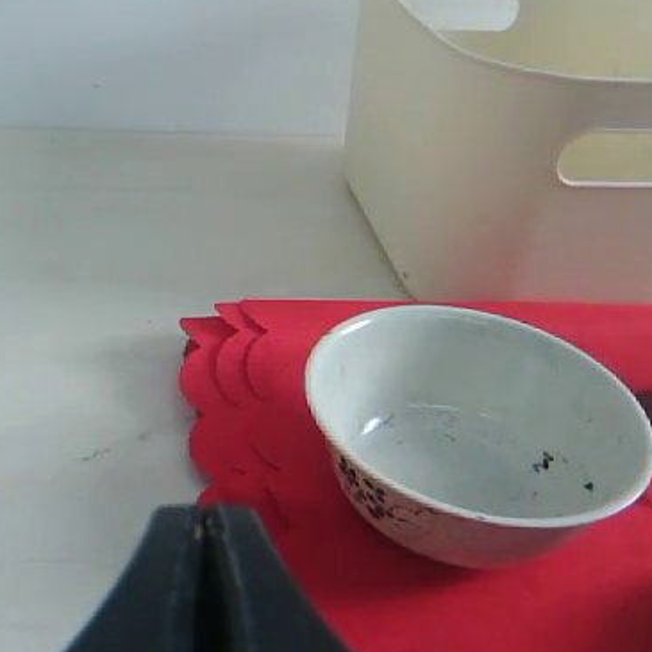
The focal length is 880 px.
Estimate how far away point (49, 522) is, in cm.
34.7
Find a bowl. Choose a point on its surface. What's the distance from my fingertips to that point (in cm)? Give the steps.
Where the fingertips would meet: at (214, 569), depth ≈ 12.0 cm
Bowl: at (477, 431), depth ≈ 37.2 cm
Ahead = object depth - fingertip depth = 37.2 - 12.0 = 25.2 cm
Right of the fingertips ≈ 11.5 cm
Down from the fingertips ≈ 0.9 cm
Total distance = √(ahead² + right² + down²) = √(25.2² + 11.5² + 0.9²) = 27.7 cm
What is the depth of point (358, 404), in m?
0.366
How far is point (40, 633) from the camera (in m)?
0.307
